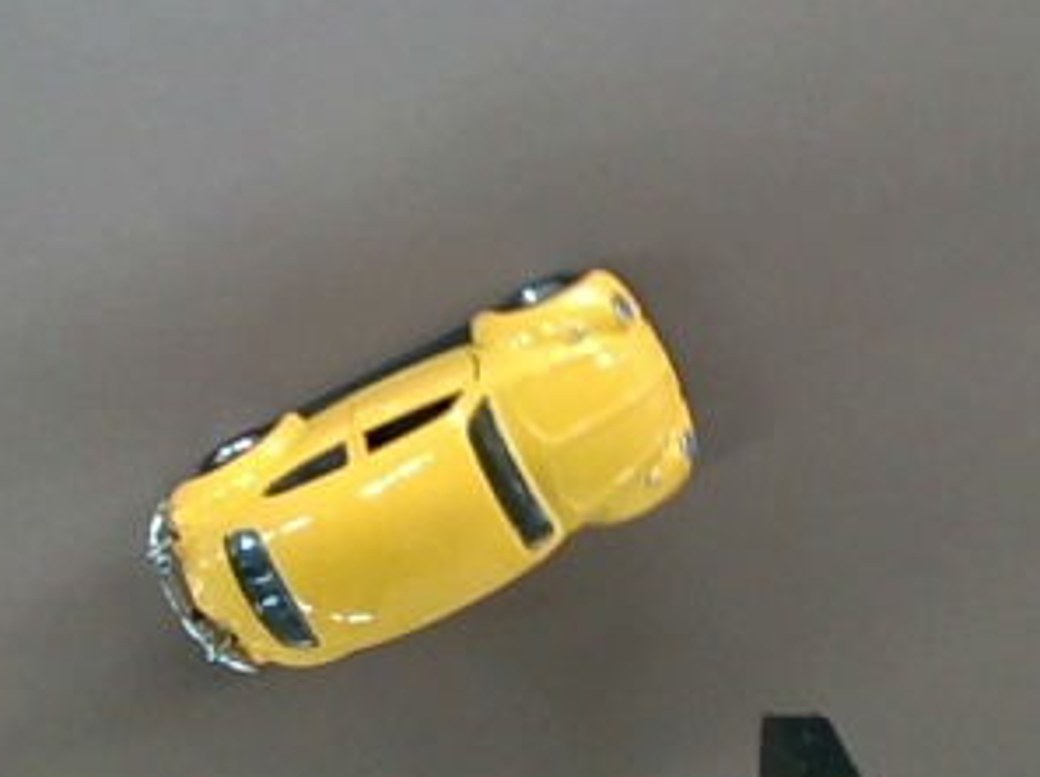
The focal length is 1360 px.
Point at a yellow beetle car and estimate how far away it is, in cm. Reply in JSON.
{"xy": [411, 491], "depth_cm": 24.8}
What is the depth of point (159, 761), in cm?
28.9
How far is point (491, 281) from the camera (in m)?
0.277
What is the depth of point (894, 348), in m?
0.283
